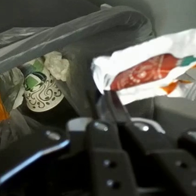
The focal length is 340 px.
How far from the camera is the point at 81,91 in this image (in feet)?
1.971

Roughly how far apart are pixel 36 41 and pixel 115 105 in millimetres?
263

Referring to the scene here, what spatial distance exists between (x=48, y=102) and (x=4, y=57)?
0.298 metres

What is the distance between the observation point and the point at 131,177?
0.316 feet

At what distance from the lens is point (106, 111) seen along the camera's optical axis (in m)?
0.148

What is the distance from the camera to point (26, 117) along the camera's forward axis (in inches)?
26.15

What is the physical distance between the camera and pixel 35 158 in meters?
0.107

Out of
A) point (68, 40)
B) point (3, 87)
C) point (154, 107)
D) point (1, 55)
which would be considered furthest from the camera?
point (3, 87)

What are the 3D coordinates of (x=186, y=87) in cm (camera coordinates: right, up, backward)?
(4.2, 0.6, -17.5)

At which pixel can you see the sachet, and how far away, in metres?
(151, 69), 0.163 metres

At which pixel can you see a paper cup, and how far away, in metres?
(43, 94), 0.659 metres

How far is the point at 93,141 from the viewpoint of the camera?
0.384ft

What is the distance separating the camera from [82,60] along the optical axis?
1.836ft

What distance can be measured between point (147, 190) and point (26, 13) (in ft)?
1.353

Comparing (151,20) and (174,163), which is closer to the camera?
(174,163)

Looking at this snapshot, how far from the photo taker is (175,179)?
0.318 ft

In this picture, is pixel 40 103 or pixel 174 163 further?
pixel 40 103

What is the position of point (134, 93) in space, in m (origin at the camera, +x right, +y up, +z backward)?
(0.017, 0.002, -0.169)

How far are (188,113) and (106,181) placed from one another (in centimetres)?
42.3
